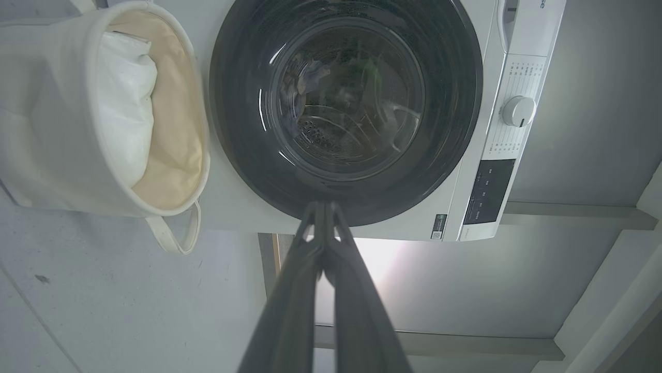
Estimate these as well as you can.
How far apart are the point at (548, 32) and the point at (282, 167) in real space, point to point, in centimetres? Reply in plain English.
The Euclidean distance from the point at (548, 32) to the point at (282, 167) measures 52.7 centimetres.
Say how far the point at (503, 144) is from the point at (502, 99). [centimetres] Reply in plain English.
The distance separating the point at (503, 144) and the point at (502, 99) is roughly 8.4 centimetres.
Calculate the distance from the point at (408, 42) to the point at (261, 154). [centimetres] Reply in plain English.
The vector from the point at (408, 42) to the point at (261, 154) has a length of 34.0 centimetres.
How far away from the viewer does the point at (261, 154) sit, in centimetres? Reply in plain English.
The point at (261, 154) sits 51.8 centimetres from the camera.
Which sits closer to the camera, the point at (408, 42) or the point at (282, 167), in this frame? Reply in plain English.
Out of the point at (408, 42) and the point at (282, 167), closest to the camera is the point at (408, 42).
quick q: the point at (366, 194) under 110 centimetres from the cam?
yes
